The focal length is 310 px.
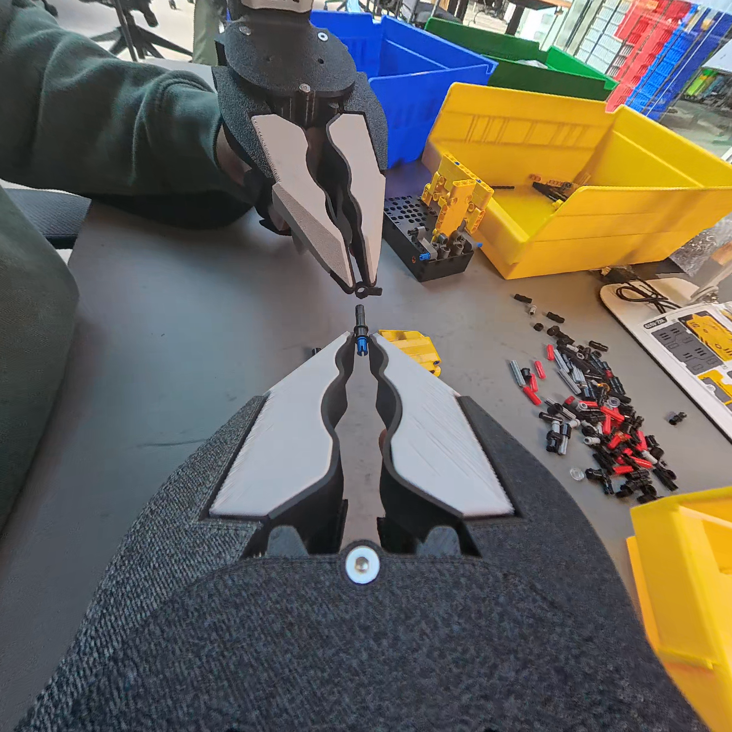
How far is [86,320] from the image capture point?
0.210 m

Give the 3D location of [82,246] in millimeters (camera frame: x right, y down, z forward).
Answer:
(-227, -96, 246)

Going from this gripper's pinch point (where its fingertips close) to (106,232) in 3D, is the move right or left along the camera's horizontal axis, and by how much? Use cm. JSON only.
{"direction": "left", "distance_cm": 21.9}

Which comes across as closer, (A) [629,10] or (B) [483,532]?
(B) [483,532]

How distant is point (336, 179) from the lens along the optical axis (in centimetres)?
18.4

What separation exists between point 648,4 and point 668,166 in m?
5.272

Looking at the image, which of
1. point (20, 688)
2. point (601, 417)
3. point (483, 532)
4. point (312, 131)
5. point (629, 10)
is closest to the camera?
point (483, 532)

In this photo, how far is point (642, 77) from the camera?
11.226ft

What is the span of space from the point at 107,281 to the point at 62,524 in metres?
0.170

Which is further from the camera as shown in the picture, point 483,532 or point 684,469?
point 684,469

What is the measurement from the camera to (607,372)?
263 millimetres

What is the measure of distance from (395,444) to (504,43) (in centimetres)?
86.1

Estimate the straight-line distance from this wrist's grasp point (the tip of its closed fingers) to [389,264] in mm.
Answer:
175

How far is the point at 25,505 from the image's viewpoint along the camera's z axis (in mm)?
149

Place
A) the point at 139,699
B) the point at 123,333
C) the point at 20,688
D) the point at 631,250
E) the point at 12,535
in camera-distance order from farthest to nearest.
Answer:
the point at 631,250 > the point at 123,333 > the point at 12,535 > the point at 20,688 > the point at 139,699

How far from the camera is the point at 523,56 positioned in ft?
2.020

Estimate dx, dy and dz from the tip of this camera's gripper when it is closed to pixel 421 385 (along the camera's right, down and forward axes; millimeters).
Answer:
(18, 21, -52)

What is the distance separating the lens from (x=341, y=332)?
0.245 metres

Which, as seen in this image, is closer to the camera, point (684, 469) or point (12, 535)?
point (12, 535)

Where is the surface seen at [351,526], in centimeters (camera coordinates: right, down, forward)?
(-0.8, 8.9, 16.9)

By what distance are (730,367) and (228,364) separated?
0.440m

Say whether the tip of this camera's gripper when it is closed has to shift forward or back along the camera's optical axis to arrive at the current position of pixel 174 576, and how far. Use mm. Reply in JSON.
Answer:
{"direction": "back", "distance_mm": 99}

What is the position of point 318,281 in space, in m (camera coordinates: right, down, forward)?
(-0.042, -0.075, 0.272)

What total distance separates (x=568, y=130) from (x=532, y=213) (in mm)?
126

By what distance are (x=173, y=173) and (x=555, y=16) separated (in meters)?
5.936

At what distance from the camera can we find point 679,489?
0.218m

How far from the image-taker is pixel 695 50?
3043 millimetres
